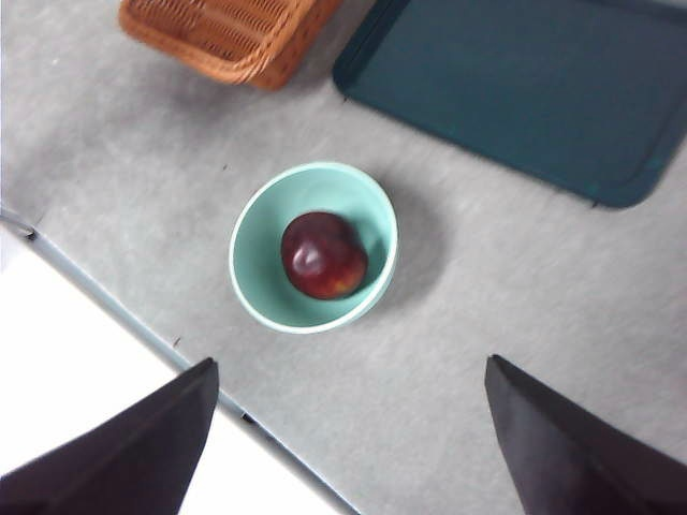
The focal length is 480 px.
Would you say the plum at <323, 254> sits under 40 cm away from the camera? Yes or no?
Yes

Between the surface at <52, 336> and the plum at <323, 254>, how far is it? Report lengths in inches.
11.6 in

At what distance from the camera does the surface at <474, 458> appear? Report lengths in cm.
30.3 cm

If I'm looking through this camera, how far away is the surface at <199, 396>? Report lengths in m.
0.108 m

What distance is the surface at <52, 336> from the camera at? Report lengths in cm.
44.4 cm

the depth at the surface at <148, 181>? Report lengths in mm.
461 mm

